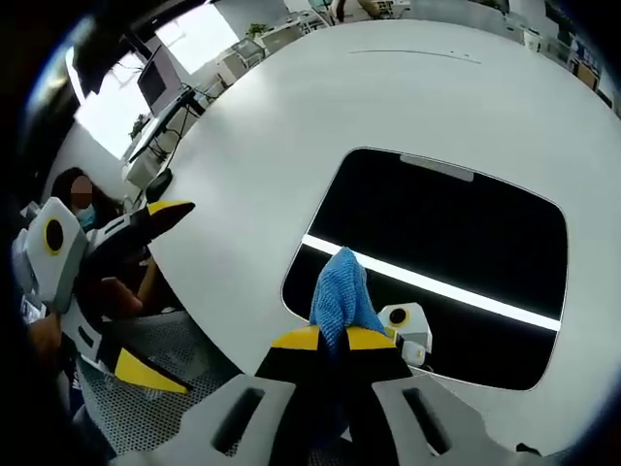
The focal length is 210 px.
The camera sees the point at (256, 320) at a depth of 159 millimeters.
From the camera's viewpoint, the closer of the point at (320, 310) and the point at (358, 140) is the point at (320, 310).
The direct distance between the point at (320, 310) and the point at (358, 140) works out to 176 millimeters.
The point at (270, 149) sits 249 millimeters from the camera.
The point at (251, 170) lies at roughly 243 millimeters from the camera.
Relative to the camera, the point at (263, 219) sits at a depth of 200 millimeters.
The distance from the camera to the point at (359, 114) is 219 millimeters.
